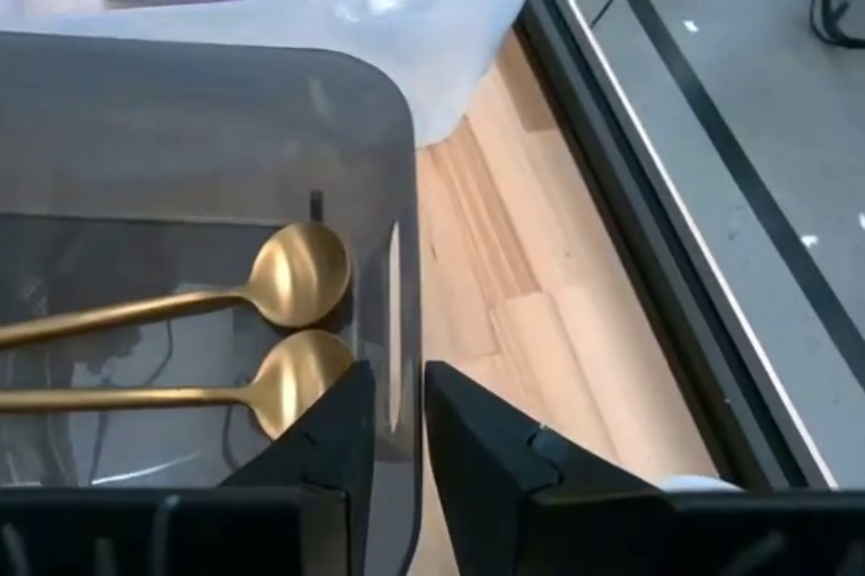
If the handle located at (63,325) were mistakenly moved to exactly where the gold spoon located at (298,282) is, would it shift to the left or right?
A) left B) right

B

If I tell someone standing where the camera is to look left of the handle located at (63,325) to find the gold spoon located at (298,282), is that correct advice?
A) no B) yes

A

